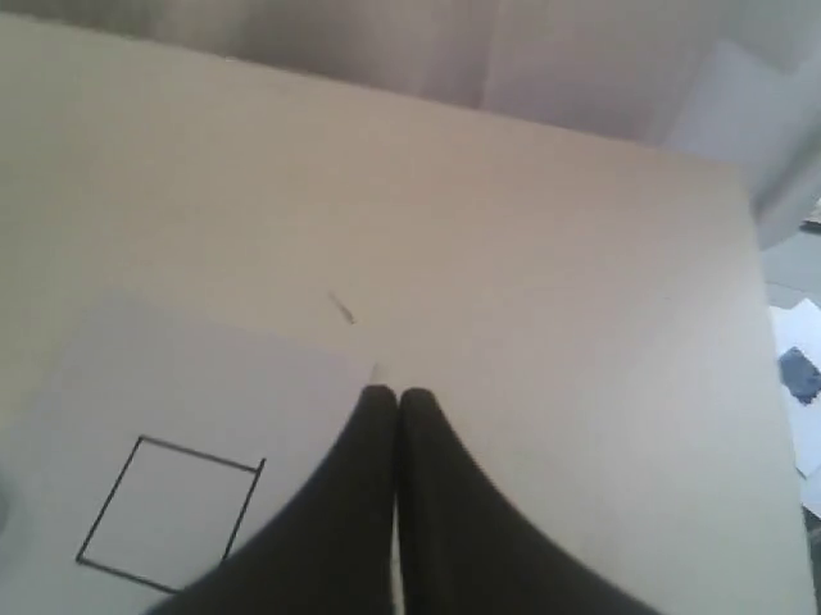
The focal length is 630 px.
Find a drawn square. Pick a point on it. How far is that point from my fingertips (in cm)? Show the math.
Where the fingertips would meet: pixel (405, 448), depth ≈ 12.0 cm
Drawn square: pixel (168, 516), depth ≈ 40.4 cm
Forward = object depth - fingertip depth = 40.4 - 12.0 = 28.4 cm
Right of the fingertips ≈ -15.1 cm
Down from the fingertips ≈ 11.8 cm
Distance = √(forward² + right² + down²) = √(28.4² + (-15.1)² + 11.8²) = 34.3 cm
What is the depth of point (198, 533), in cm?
39.9
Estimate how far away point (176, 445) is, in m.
0.432
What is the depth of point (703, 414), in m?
0.480
